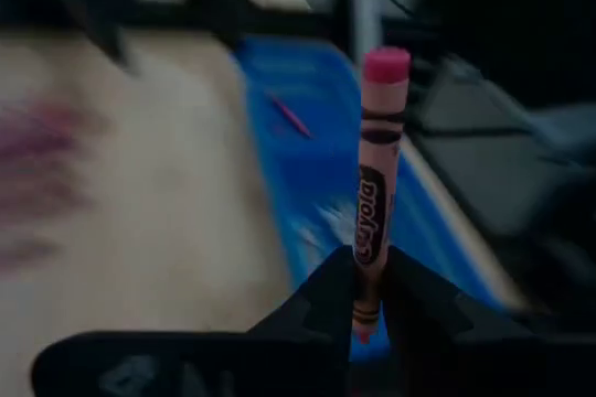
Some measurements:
Which of the magenta crayon at [386, 61] and the blue tray at [298, 70] sits nearer to my fingertips?
(A) the blue tray
(B) the magenta crayon
-> (B)
